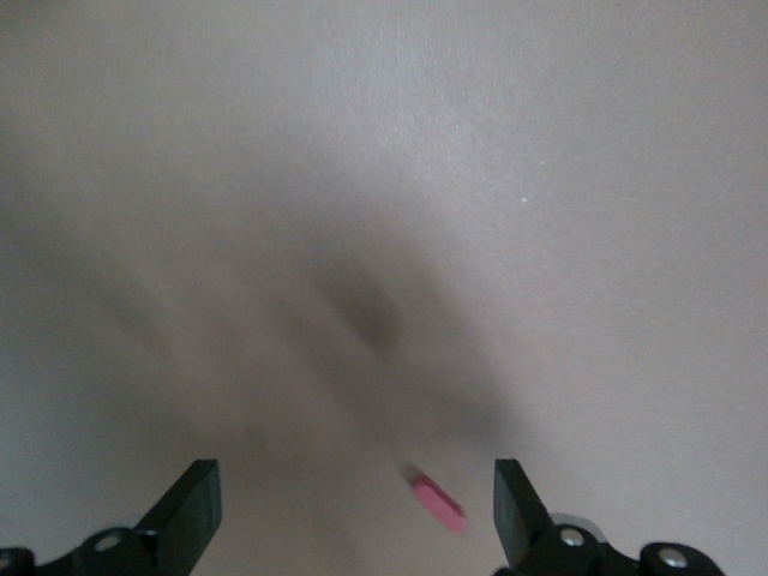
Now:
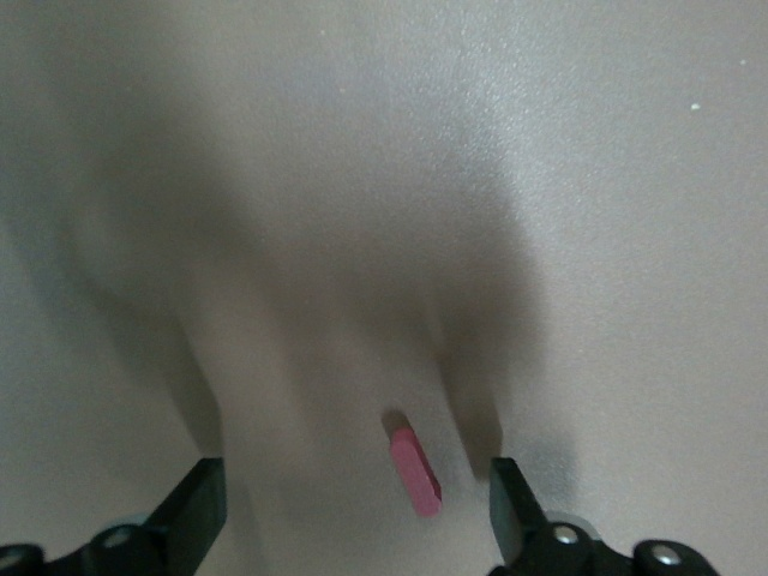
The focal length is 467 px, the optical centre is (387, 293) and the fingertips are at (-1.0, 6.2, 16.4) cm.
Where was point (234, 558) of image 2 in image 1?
out of view
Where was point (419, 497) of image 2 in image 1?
[445, 520]
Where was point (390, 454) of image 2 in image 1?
[416, 498]
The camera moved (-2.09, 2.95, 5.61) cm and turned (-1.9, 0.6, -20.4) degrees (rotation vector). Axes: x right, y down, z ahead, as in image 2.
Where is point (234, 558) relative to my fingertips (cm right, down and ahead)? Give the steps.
In image 1: out of view, so can't triangulate
Depth ≈ 16.6 cm
Right of the camera ≈ -5.5 cm
Down from the camera ≈ 9.6 cm
From the fingertips = (right, down, depth) - fingertips = (-5.5, 9.6, 16.6) - (-1.0, 6.2, 16.4) = (-4.5, 3.4, 0.2) cm
Between the fingers? no
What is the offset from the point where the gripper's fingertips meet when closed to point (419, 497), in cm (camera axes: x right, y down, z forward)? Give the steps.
In image 1: (445, 520)
Lens distortion: small
Corrected for the turn = (445, 520) rotated by (1.9, -0.6, 20.4) degrees = (361, 506)
Parallax in x = 361 - 419 = -58 px
Pixels from centre = 361 - 387 = -26 px
Depth = (focal length · move right - pixels from centre · move ahead) / parallax = (467 · (-2.09) - (-26) · 5.61) / (-58) = (-976.03 - (-145.86)) / (-58) = -830.17 / (-58) = 14.3 cm
Right of the camera = (x - centre x) · depth / focal length = (419 - 387) · 14.3 / 467 = 1.0 cm
Down from the camera = (y - centre y) · depth / focal length = (497 - 293) · 14.3 / 467 = 6.2 cm
From the fingertips = (right, down, depth) - fingertips = (1.0, 6.2, 14.3) - (-1.0, 6.2, 16.4) = (2.0, 0.0, -2.1) cm
Between the fingers? maybe
